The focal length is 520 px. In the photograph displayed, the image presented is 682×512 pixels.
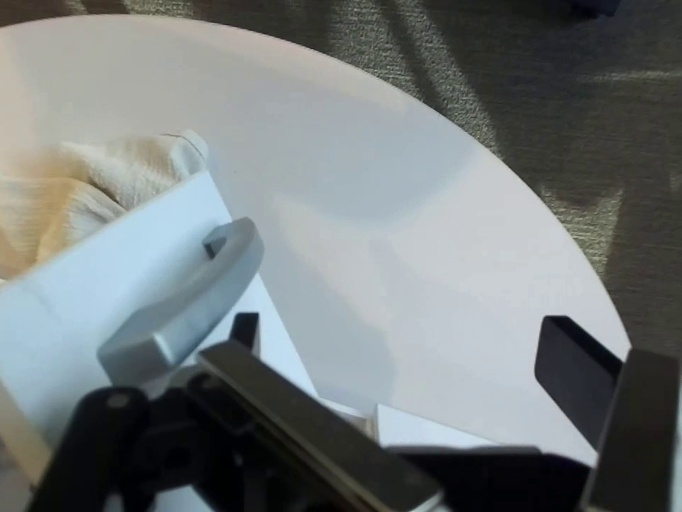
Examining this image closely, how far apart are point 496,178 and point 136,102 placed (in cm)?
30.1

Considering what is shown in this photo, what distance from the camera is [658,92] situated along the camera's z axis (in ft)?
3.62

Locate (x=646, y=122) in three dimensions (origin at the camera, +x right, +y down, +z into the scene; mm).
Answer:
(623, -273, 1123)

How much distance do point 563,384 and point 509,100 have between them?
41.85 inches

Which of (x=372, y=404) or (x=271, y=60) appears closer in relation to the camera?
(x=271, y=60)

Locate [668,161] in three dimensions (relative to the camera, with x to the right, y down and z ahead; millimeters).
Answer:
(681, -197, 1147)

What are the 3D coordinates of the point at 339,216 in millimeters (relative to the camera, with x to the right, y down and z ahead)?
(-1, -34, 447)

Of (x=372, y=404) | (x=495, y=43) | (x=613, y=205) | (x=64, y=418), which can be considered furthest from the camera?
(x=613, y=205)

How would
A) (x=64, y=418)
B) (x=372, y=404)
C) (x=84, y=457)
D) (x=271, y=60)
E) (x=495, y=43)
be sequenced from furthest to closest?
(x=495, y=43) → (x=372, y=404) → (x=271, y=60) → (x=64, y=418) → (x=84, y=457)

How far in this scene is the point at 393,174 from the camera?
43.6cm

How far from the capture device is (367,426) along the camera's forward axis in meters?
0.42

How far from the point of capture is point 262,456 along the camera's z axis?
0.09 meters

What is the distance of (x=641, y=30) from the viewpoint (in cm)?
106.7

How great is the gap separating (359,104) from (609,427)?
0.36 metres

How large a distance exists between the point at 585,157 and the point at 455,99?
0.30 meters

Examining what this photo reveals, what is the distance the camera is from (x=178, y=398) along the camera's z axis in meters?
0.11

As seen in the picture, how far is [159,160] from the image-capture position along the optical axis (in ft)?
1.33

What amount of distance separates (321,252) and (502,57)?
820 mm

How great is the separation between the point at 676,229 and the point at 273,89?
1103 millimetres

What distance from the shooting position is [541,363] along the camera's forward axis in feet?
0.54

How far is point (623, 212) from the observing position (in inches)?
46.55

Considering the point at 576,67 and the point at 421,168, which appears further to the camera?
the point at 576,67
